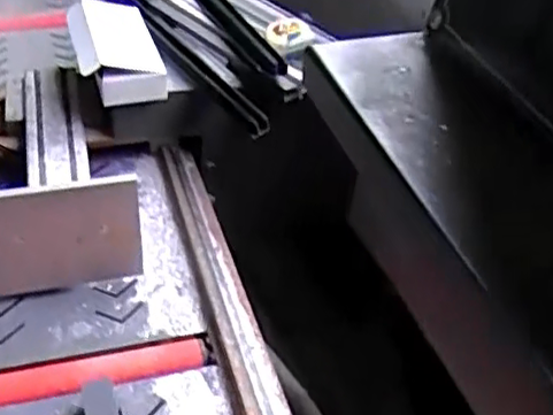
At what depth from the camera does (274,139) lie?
1.142 metres

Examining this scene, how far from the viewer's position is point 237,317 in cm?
88.5

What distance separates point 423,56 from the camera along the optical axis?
398 mm

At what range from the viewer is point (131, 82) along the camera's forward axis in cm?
104.3

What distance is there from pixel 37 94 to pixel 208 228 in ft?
1.173

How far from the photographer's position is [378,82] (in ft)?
1.238

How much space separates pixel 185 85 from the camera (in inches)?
42.66

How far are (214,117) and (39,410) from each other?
0.508 m

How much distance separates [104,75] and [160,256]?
0.271m

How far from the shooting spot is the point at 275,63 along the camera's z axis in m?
1.081

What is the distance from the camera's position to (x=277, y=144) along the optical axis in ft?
3.750

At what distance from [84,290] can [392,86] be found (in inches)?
25.17

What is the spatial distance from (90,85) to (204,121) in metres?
0.189

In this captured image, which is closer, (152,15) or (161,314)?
(161,314)

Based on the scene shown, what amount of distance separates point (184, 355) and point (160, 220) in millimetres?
246

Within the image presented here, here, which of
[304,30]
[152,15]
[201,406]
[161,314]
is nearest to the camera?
[201,406]

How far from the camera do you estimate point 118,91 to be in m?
1.048

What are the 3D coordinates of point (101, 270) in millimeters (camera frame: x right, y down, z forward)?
(-214, 78, 891)

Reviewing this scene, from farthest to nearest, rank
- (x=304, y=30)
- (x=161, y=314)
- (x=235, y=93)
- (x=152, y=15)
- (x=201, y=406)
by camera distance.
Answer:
(x=152, y=15) > (x=304, y=30) > (x=235, y=93) > (x=161, y=314) > (x=201, y=406)

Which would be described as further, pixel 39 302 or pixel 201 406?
pixel 39 302

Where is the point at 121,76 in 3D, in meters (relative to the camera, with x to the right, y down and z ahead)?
(-0.221, -0.187, 1.039)

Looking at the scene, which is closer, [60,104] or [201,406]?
[201,406]

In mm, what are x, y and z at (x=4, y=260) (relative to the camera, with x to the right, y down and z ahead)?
(-310, 60, 818)
